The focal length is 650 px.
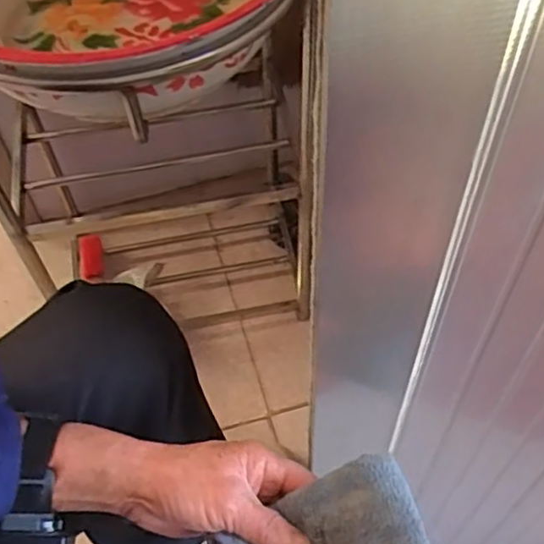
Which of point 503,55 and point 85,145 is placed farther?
point 85,145

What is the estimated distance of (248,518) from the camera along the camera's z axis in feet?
1.378

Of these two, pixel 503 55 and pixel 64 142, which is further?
pixel 64 142

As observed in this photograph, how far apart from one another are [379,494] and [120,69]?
0.371 metres

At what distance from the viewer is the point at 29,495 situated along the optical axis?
418 millimetres

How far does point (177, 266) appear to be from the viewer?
3.850ft

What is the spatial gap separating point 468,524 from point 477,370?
12.79 inches

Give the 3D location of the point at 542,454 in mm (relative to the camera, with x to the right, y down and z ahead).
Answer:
(206, 140, 491)

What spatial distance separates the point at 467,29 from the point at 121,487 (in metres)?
0.350

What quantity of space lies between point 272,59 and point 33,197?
43.9 centimetres

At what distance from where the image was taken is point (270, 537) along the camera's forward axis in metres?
0.420

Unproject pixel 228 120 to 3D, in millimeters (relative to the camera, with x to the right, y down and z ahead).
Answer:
(-65, -219, 957)

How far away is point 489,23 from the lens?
0.211 metres

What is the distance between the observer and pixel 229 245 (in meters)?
1.186

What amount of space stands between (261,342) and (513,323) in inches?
28.76

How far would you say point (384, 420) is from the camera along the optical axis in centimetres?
46.3

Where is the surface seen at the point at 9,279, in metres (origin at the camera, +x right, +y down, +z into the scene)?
(-0.483, 0.016, 1.194)

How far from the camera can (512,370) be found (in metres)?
0.396

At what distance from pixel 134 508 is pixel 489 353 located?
0.255m

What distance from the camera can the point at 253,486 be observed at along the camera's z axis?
44.5cm
